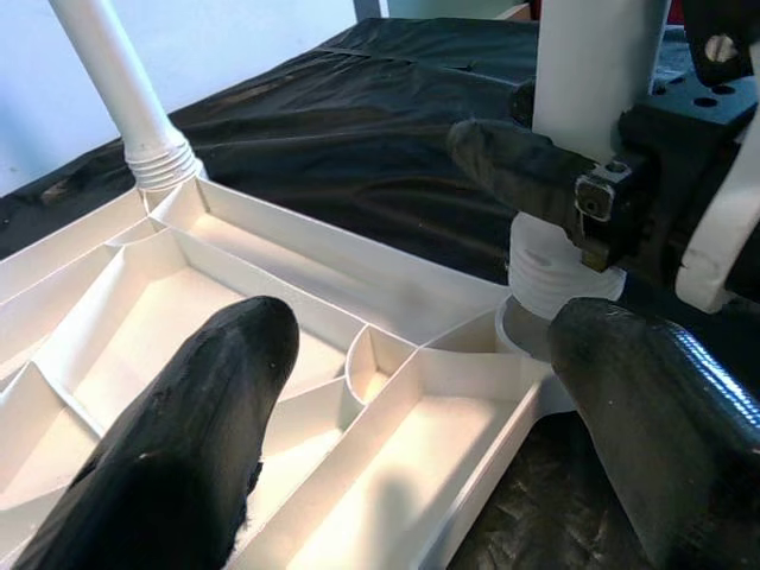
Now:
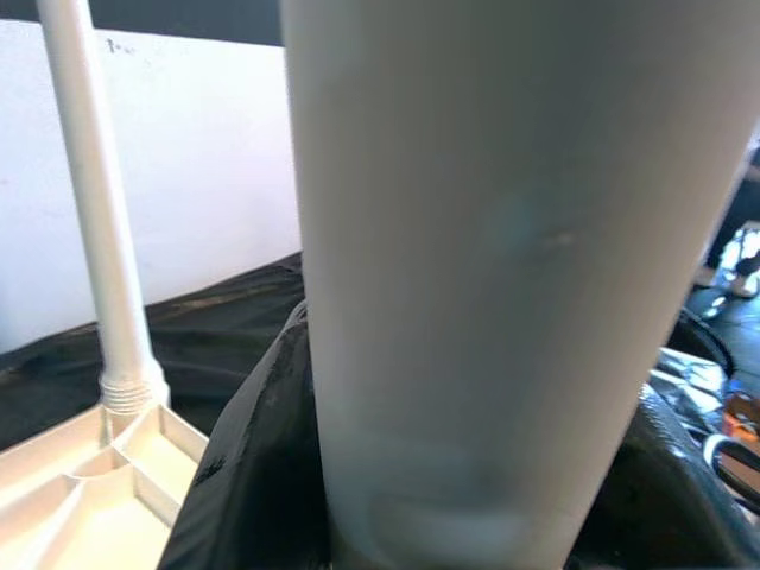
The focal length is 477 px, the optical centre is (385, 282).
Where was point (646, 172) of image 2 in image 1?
out of view
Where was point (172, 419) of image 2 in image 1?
[210, 189]
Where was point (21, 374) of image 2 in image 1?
[69, 189]
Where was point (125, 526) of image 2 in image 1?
[177, 286]
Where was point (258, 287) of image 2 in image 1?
[294, 73]
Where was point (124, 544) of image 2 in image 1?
[178, 299]
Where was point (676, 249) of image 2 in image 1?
out of view
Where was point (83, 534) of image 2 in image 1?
[139, 296]
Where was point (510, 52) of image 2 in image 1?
out of view
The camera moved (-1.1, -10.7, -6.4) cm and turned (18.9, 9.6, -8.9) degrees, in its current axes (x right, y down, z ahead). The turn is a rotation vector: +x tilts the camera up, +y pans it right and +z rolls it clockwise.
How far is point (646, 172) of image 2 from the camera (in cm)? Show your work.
Same point in image 1: out of view, so can't triangulate
Estimated depth ≈ 4.3 cm
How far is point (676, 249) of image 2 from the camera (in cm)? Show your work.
Same point in image 1: out of view, so can't triangulate
Estimated depth ≈ 4.8 cm
